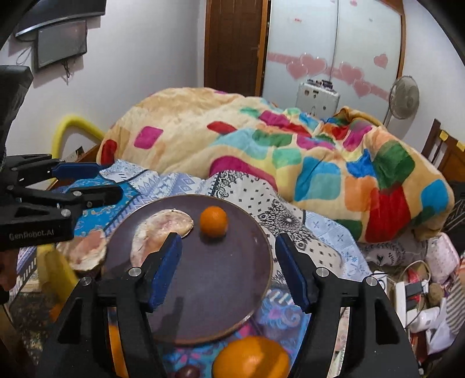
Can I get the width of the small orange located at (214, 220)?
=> About 1.3 in across.
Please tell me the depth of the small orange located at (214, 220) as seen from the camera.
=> 8.1 in.
